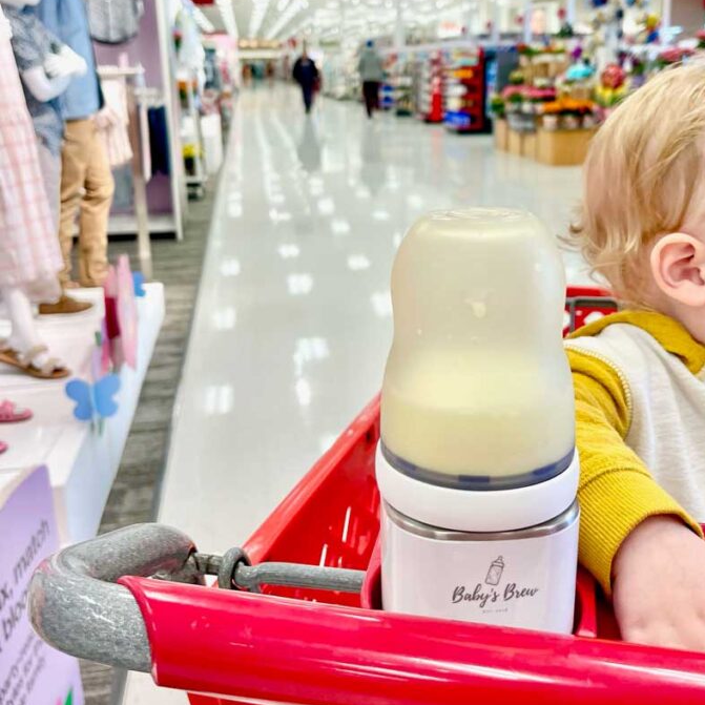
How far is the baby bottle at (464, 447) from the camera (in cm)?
48.1
